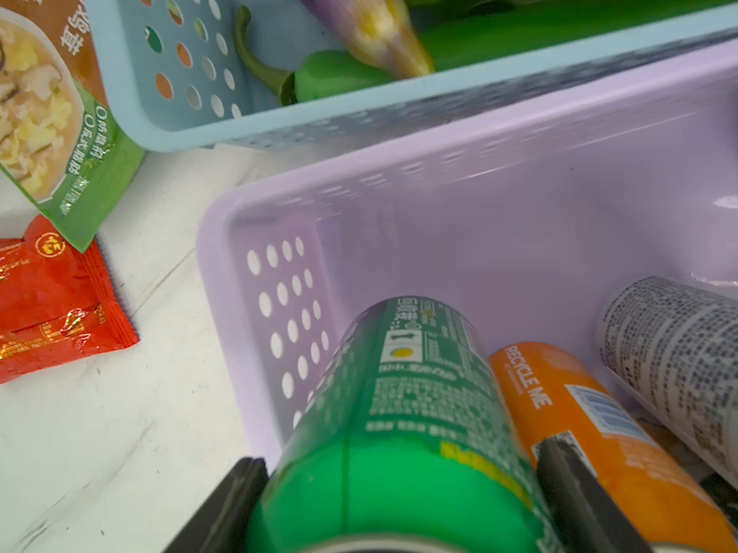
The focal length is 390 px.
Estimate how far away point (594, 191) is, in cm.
18.1
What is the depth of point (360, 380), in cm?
8.4
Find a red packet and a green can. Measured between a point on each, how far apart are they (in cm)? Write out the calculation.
Red packet: at (23, 312), depth ≈ 20.2 cm
Green can: at (403, 430), depth ≈ 6.8 cm
Difference across the image ≈ 18.9 cm
Depth difference = 20.2 - 6.8 = 13.4 cm
Distance = √(difference across the image² + depth difference²) = √(18.9² + 13.4²) = 23.2 cm
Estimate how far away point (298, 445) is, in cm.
7.4
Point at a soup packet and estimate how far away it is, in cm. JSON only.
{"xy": [5, 61], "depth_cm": 19.2}
